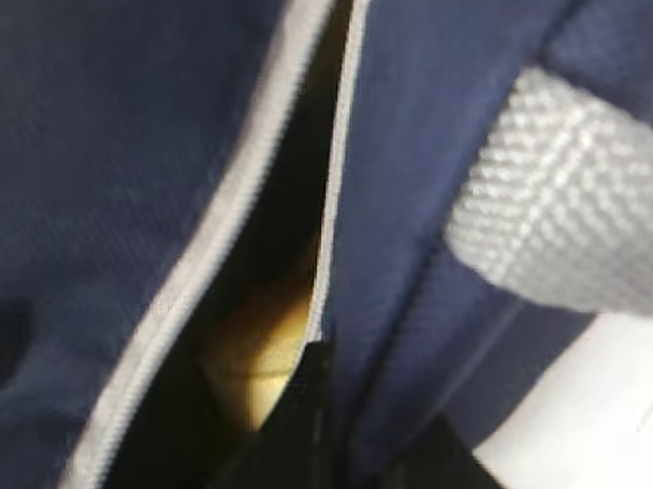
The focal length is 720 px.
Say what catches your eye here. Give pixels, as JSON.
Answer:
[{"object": "bread", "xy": [258, 346]}]

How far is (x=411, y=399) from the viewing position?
9.5cm

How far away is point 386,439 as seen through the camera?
0.286 ft

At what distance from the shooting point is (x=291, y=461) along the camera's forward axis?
0.271 ft

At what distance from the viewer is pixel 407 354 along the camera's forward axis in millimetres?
101

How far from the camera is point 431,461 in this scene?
0.268 feet

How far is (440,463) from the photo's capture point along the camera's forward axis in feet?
0.267
